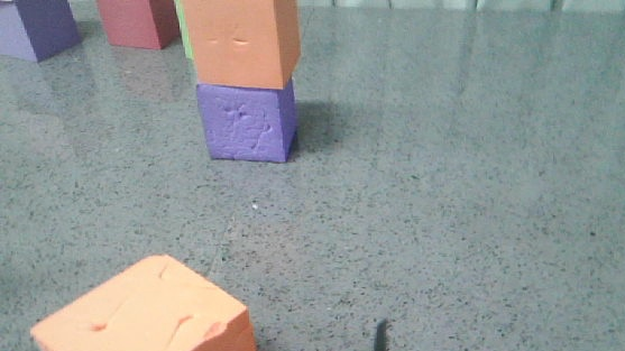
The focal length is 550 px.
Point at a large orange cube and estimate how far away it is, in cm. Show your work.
Position in the image: (245, 39)
Edge pixels: (192, 44), (299, 44)
Size in pixels = 299 - 192 = 107 px
Real size ≈ 7.4 cm
Distance = focal length × real size / size in pixels = 550 × 7.4 / 107 = 38.0 cm
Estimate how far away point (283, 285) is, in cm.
32.6
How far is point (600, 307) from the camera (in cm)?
31.3
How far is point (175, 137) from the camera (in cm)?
45.1
